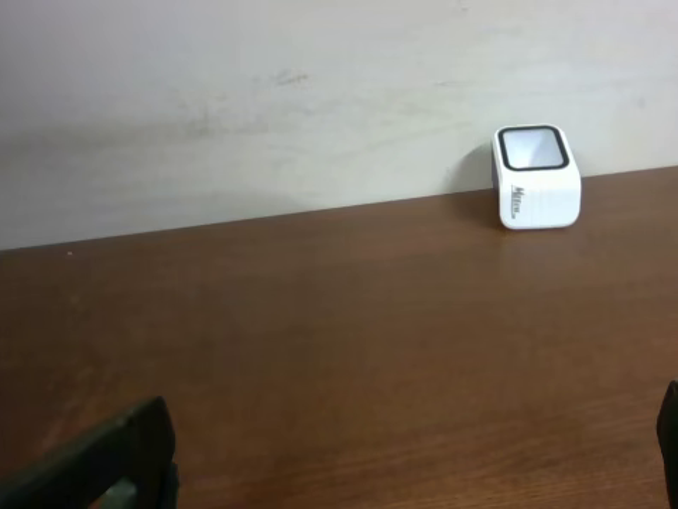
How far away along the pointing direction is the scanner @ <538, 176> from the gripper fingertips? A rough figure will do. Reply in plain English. Along where the gripper points, the separation between its tips and the scanner @ <538, 176> is 42 cm.
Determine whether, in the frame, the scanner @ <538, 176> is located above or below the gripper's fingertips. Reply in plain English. In the frame, the scanner @ <538, 176> is above the gripper's fingertips.
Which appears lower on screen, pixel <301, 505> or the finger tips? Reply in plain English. Pixel <301, 505> is lower in the photo.
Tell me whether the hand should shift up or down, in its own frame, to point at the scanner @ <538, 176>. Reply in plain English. In the gripper's own frame, the vertical direction toward the scanner @ <538, 176> is down.
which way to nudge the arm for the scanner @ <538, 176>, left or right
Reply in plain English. The side of the gripper that the scanner @ <538, 176> is on is the right.
